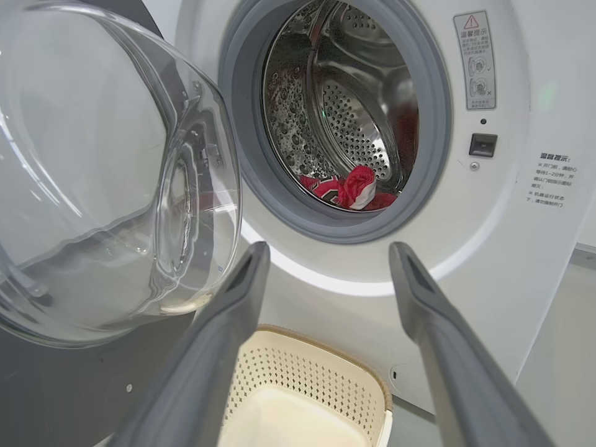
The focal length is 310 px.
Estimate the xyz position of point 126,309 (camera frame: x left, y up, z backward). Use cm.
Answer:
(12.7, -6.4, -23.1)

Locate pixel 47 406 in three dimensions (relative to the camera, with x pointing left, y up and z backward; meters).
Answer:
(0.168, -0.122, -0.205)

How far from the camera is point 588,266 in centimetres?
73.7

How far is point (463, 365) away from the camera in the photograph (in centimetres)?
6.0

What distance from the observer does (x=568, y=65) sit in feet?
0.637

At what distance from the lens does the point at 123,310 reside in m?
0.231

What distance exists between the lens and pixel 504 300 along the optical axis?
0.301 meters

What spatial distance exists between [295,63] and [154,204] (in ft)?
1.746

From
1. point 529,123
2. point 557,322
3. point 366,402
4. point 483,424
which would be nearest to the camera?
point 483,424

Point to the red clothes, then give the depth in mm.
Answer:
[348,189], 464 mm

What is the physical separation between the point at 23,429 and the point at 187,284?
12.9cm

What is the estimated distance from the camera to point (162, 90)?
0.247 m

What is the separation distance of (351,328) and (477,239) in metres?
0.246

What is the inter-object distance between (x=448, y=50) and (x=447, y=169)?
106mm

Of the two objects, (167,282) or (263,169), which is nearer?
(167,282)

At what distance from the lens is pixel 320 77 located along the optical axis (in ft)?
2.247

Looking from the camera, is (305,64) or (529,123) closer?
(529,123)

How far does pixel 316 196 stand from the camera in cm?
50.7

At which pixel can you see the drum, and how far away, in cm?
(354, 125), 69.5 cm
